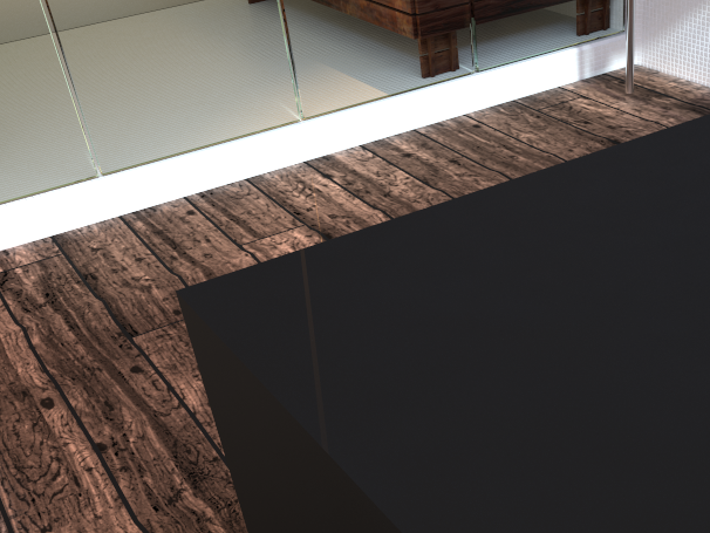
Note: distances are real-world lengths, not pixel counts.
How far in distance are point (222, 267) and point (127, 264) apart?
289 mm

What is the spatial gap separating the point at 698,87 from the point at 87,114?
212cm

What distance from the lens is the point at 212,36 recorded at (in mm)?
3218

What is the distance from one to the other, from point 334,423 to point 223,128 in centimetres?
258

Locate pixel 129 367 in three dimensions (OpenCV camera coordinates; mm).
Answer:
(-532, 240, 2492)

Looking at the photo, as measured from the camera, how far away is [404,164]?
11.1 ft

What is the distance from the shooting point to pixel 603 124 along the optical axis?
3.51m

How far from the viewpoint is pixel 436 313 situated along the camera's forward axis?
3.31 feet

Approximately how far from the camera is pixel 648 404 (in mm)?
840

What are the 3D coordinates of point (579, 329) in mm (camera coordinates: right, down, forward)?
(209, 59, 953)

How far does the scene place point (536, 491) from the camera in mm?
766

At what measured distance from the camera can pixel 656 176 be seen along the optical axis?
48.4 inches

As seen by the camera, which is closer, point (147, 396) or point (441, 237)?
point (441, 237)

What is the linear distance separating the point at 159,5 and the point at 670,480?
2645 millimetres

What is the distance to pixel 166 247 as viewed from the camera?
3044 millimetres

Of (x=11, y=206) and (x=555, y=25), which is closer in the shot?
(x=11, y=206)

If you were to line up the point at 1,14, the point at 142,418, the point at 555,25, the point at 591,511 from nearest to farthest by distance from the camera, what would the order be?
the point at 591,511, the point at 142,418, the point at 1,14, the point at 555,25

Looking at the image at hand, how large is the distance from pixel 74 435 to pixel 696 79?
8.52ft

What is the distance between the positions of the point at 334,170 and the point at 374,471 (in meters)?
2.65

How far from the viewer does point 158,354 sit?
253cm

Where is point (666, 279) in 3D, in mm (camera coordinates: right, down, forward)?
(309, 12, 1014)

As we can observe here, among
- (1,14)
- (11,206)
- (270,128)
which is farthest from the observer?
(270,128)

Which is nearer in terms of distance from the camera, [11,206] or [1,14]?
[1,14]
